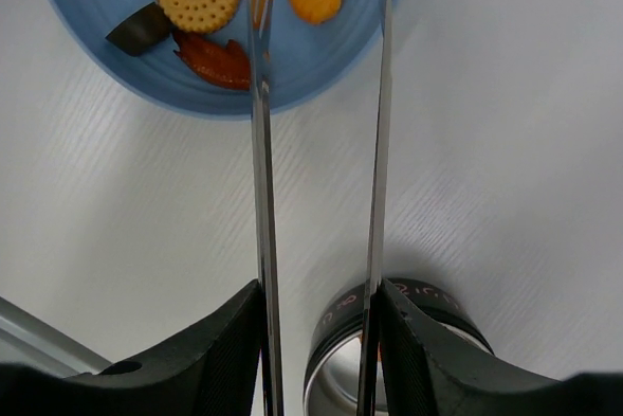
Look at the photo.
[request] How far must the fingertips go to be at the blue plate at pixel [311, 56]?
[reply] 15.2 cm
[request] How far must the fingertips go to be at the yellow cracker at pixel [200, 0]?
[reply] 17.9 cm
